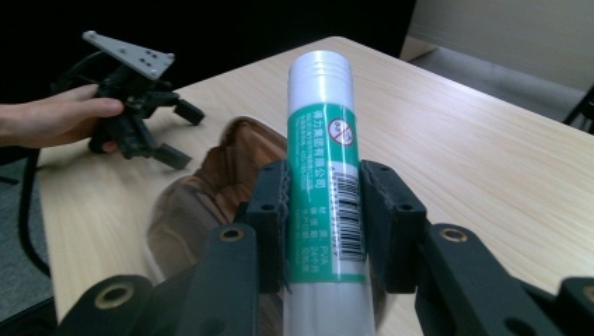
Input: Please report how much more distance separates the camera from the point at column 507, row 21 than from the point at column 90, row 59. Give it in inches. Just the number.
Output: 37.2
Input: From where the camera sits, does the point at column 160, row 62 lie nearer than the point at column 181, row 122?
Output: Yep.
Input: Estimate depth: the point at column 380, row 207. Give it in inches. Just the number.
Output: 3.2
